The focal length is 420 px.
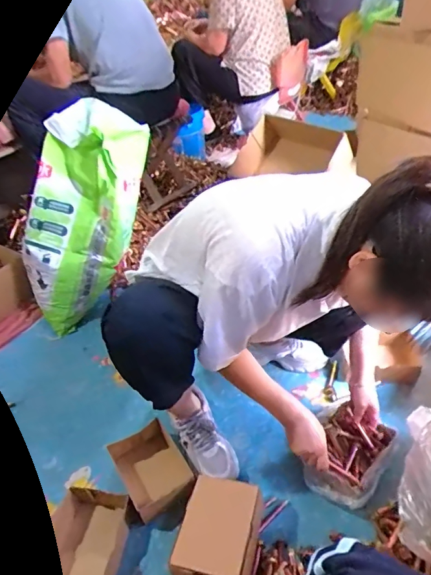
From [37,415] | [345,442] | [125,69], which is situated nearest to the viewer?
[345,442]

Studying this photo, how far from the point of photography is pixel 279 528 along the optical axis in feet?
2.696

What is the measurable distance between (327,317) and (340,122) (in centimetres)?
169.7

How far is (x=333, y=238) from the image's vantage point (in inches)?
24.53

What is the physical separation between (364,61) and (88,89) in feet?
3.209

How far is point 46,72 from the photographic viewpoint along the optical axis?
4.646ft

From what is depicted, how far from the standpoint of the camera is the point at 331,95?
228.4 centimetres

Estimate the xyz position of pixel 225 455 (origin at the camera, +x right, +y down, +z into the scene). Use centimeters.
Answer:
(2.1, 35.2, 88.6)

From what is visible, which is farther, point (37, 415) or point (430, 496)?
point (37, 415)

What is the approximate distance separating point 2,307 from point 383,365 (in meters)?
1.075

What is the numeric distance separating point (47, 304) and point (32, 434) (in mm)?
418

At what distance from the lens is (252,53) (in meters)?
1.656

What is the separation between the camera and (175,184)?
1.628m

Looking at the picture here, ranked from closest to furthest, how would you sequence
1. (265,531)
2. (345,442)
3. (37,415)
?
(265,531)
(345,442)
(37,415)

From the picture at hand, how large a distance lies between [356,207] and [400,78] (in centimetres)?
48.7

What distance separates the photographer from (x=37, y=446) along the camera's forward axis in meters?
0.962

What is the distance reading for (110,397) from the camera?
1059 millimetres

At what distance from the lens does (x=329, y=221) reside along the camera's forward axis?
0.631 m

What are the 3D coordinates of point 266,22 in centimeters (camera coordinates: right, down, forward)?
(20.0, -103.1, 164.4)

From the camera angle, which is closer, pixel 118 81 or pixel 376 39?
pixel 376 39

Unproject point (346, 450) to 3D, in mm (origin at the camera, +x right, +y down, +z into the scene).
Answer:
(283, 352, 912)

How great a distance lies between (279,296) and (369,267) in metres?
0.142
